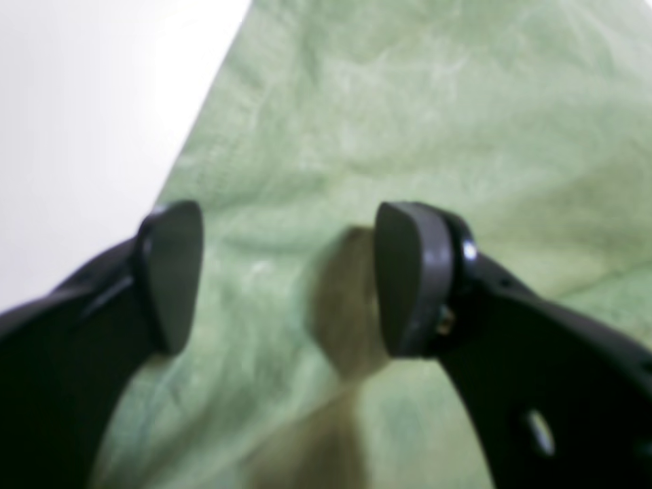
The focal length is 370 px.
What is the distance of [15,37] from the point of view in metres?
0.092

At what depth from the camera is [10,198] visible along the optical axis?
9.3cm

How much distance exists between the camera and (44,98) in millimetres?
95

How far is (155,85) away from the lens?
10.7cm

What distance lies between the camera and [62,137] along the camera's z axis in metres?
0.097

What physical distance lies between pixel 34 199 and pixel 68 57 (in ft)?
0.134

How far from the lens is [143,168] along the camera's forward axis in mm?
107

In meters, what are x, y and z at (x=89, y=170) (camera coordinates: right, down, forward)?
(-0.068, -0.021, 0.100)

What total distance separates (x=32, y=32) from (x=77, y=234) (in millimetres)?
56

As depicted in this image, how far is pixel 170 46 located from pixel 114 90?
22mm

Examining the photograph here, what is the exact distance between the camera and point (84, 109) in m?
0.099

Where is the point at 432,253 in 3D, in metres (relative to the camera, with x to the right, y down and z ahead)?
(0.022, 0.002, 0.081)

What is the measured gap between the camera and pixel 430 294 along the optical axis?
0.082 meters

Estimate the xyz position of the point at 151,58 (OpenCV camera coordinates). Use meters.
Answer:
(-0.052, -0.056, 0.106)

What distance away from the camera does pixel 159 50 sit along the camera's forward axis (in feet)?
0.350
